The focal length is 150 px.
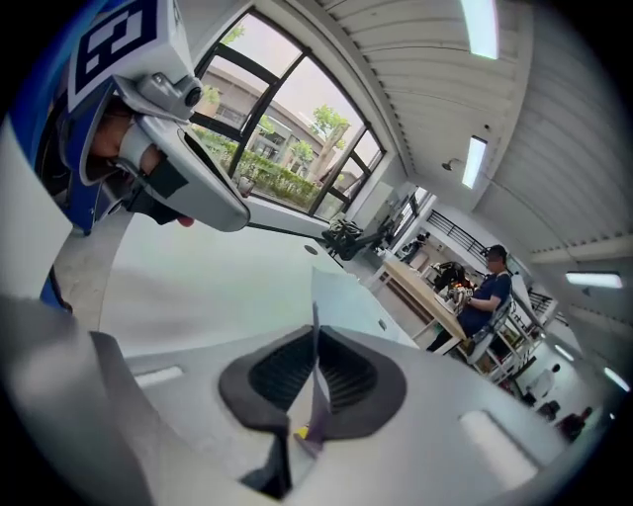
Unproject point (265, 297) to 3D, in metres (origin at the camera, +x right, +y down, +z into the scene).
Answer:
(-0.093, 0.081, 0.251)

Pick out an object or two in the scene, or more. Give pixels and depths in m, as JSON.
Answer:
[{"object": "thin page", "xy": [341, 296], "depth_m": 0.372}]

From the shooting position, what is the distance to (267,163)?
1.868 meters

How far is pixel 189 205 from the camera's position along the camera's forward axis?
0.083 meters

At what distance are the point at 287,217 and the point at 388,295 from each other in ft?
7.951

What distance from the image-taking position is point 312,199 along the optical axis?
2.754m

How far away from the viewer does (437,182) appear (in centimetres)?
293.9

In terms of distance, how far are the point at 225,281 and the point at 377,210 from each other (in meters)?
3.193

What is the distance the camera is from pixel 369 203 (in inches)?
120.18

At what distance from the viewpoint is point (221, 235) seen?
1.053 feet

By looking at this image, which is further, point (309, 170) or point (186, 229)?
point (309, 170)

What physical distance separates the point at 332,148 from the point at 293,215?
136.0cm

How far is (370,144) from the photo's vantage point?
2.587m

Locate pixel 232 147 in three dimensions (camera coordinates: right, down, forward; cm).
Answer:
(-103.8, -128.3, 145.0)

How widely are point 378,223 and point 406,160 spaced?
168.0 centimetres

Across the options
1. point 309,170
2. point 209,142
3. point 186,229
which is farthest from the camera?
point 309,170

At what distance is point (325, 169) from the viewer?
2464 millimetres

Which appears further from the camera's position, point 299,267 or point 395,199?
point 395,199
